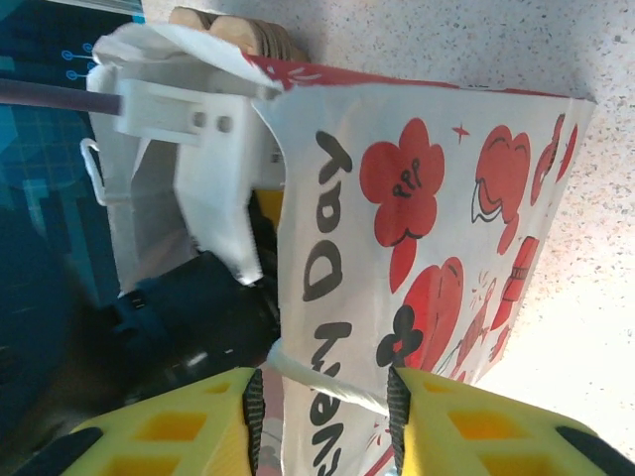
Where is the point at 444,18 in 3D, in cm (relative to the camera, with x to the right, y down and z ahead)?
(10.1, -18.0, 31.0)

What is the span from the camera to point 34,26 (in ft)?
2.296

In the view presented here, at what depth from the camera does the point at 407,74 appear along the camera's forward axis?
344 mm

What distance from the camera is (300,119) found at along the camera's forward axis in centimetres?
9.3

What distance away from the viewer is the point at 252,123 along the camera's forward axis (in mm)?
122

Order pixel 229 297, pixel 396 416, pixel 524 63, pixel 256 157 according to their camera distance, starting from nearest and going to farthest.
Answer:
pixel 396 416
pixel 256 157
pixel 229 297
pixel 524 63

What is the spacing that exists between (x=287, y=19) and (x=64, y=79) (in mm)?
526

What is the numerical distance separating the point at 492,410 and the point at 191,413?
0.054 meters

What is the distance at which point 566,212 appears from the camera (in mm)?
271

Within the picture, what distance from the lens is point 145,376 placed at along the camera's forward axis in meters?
0.129

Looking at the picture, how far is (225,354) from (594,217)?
0.835 ft

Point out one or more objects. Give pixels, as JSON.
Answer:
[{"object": "handle cord", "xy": [327, 383]}]

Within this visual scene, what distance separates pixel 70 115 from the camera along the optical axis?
28.67 inches

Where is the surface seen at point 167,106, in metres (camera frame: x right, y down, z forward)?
(-0.054, -0.049, 0.138)

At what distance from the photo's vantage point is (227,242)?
146 millimetres

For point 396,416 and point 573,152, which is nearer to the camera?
point 396,416

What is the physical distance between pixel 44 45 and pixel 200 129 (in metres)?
0.802

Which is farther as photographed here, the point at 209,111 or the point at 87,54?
the point at 87,54
